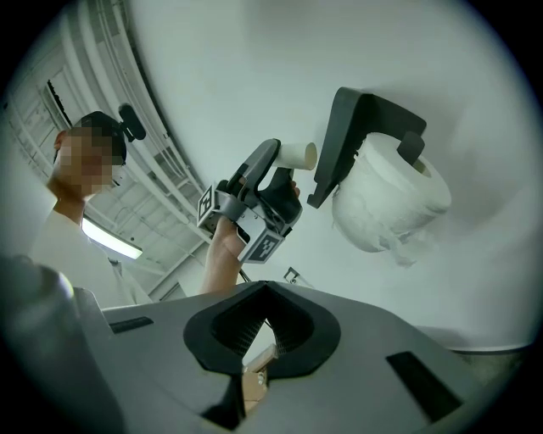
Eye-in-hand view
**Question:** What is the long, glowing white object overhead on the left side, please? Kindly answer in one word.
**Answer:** Light

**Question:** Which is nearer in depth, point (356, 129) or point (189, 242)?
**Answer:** Point (356, 129) is nearer the lens.

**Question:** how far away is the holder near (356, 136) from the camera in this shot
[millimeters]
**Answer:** I'd say 99mm.

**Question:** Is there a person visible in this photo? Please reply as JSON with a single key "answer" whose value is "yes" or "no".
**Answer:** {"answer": "yes"}

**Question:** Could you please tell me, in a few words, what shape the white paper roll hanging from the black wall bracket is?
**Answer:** Cylindrical, with a hollow center

